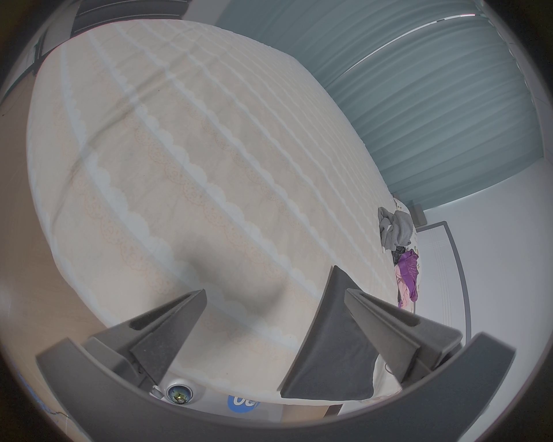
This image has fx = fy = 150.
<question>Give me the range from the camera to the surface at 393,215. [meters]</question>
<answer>0.537m</answer>
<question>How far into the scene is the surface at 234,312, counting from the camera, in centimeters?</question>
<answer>12.5cm</answer>
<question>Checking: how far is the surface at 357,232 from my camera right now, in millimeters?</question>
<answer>345mm</answer>
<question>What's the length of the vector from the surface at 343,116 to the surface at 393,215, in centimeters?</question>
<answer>80.4cm</answer>
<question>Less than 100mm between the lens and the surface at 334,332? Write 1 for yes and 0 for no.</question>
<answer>0</answer>
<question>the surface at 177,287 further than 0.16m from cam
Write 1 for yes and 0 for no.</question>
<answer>0</answer>
